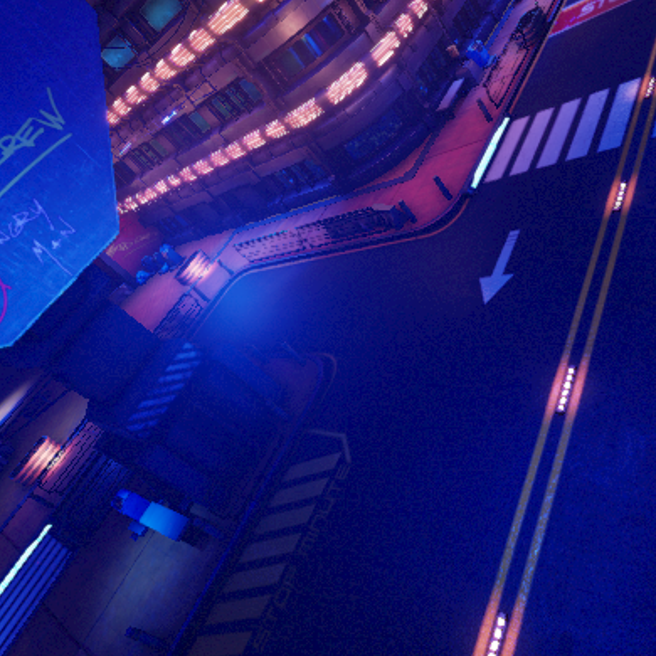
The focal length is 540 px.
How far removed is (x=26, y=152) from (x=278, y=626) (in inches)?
441

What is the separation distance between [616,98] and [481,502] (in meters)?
14.3

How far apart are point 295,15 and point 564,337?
16.8 m

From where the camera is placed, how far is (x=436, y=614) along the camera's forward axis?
10.1m

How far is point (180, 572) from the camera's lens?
15530mm

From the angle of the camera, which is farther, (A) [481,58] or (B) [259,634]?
(A) [481,58]

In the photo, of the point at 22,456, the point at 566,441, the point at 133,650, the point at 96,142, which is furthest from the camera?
the point at 22,456

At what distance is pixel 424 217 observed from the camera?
1953 centimetres

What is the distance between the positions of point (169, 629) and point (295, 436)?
5.54 meters

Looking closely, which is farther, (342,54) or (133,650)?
(342,54)

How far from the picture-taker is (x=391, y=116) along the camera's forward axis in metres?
24.1

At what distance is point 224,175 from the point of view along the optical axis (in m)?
30.8

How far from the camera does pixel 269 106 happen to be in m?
23.6

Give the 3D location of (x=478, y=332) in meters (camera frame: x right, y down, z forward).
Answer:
(4.08, 0.08, 14.05)

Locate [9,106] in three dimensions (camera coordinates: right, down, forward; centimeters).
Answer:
(-617, -439, 1099)

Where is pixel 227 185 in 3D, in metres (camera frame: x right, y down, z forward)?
(-5.53, -8.21, 30.95)

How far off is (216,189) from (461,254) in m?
19.3

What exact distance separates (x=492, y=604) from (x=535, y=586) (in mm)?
855

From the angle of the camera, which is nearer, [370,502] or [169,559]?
[370,502]

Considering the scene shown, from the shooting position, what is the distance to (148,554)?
17.1 meters

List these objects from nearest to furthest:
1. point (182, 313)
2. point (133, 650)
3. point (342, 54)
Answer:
point (133, 650) < point (342, 54) < point (182, 313)

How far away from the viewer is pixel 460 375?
1349 centimetres

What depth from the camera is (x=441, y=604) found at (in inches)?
399
